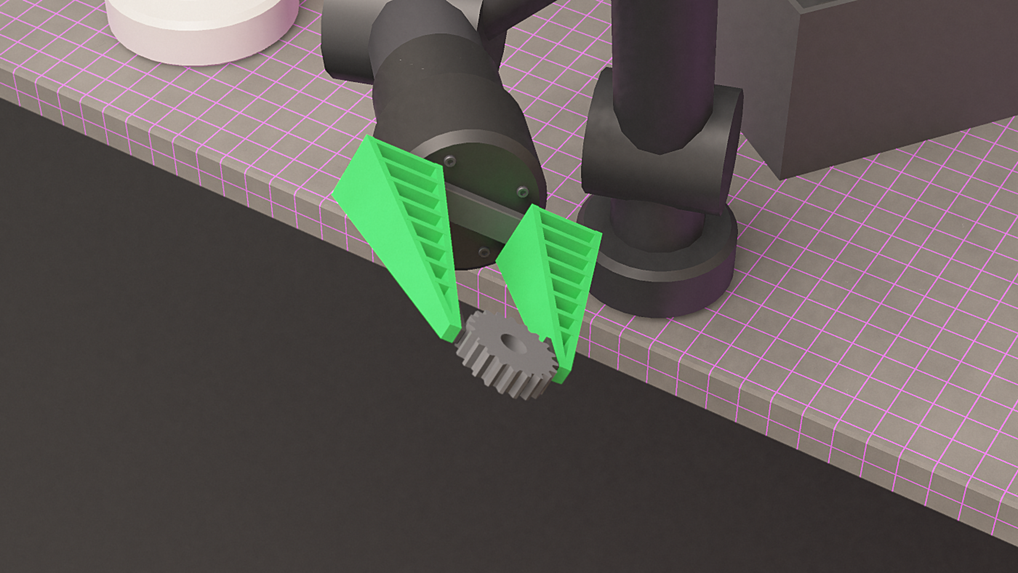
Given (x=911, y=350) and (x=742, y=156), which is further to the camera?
(x=742, y=156)

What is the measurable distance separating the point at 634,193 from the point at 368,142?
0.984 ft

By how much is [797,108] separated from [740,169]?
0.196 feet

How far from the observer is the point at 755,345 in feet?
3.528

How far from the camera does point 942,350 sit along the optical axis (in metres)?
1.072

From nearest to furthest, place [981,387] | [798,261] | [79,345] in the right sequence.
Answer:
[981,387] < [798,261] < [79,345]

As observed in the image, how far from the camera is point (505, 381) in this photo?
704 mm

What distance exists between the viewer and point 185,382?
88.41 inches

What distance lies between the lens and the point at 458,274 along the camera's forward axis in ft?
3.698

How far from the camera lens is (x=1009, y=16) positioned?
1.160 metres

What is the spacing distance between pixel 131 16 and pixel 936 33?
0.492 m

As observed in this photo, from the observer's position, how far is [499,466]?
215.4cm

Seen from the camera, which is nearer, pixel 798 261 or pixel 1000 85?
pixel 798 261

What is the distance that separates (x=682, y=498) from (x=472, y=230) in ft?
4.448

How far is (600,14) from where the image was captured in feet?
4.256

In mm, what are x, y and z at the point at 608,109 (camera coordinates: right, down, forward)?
(52, -92, 1030)

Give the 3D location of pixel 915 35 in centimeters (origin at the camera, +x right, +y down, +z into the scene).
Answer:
(23.4, -14.4, 113.9)

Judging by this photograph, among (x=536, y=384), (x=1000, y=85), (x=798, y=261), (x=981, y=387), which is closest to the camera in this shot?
(x=536, y=384)

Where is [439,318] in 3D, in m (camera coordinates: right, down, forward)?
(-0.025, 0.011, 0.714)

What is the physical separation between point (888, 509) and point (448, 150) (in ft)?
4.659

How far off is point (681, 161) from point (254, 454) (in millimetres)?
1227

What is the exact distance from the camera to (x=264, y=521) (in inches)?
82.60
